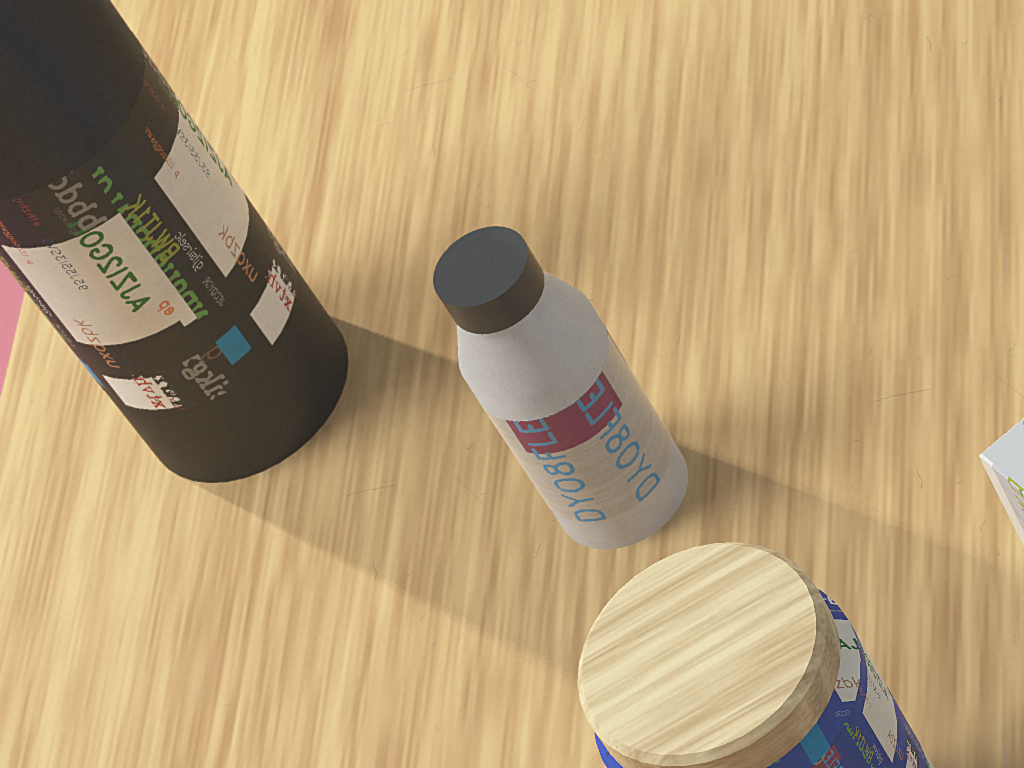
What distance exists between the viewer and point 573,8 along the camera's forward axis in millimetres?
1217

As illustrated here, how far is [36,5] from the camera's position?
1004mm

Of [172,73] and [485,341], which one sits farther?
[172,73]

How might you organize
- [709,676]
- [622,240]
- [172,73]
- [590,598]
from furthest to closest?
1. [172,73]
2. [622,240]
3. [590,598]
4. [709,676]

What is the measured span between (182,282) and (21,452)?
0.145 metres

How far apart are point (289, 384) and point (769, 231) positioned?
6.52 inches

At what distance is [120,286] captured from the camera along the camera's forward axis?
3.494 feet

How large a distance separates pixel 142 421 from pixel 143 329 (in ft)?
0.176

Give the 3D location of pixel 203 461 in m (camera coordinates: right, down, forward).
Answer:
(-0.103, 0.026, 1.132)

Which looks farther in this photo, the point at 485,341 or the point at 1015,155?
the point at 1015,155

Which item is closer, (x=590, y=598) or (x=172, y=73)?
(x=590, y=598)

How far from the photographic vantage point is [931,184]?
3.594 ft

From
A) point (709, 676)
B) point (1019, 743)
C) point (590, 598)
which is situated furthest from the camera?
point (590, 598)

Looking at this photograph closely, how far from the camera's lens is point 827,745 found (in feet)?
2.761

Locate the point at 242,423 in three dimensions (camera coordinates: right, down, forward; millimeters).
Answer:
(-89, 13, 1119)

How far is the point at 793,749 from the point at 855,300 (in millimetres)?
268

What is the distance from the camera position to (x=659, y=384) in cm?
108.9

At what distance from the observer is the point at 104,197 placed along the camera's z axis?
1.040 metres

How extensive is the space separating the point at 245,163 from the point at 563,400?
0.273 m

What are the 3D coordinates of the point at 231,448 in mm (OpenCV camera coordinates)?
(-93, 21, 1126)

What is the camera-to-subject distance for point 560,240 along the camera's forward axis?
114.7cm

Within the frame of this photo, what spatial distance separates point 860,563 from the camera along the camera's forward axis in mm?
1013

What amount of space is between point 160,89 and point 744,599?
0.981 feet
